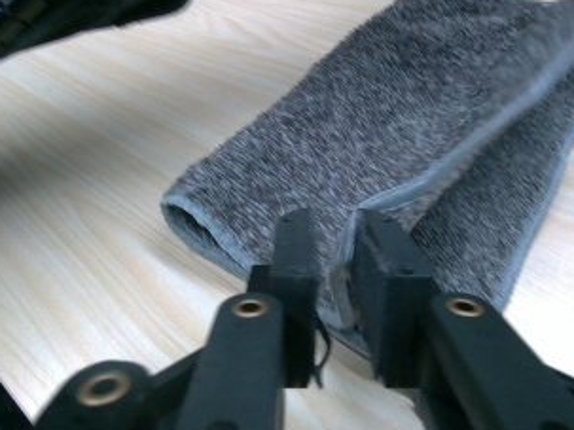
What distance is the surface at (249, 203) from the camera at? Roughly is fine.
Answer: Estimated at 17 centimetres.
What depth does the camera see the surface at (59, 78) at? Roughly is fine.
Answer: I'd estimate 29 centimetres.
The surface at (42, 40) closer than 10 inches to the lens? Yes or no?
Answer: Yes.
